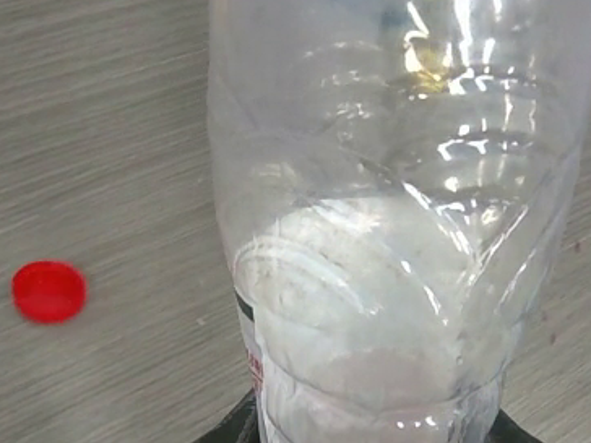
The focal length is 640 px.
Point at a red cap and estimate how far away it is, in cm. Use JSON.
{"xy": [47, 288], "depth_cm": 31.4}
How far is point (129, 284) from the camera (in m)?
0.33
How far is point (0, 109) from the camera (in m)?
0.34
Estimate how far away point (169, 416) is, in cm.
31.6
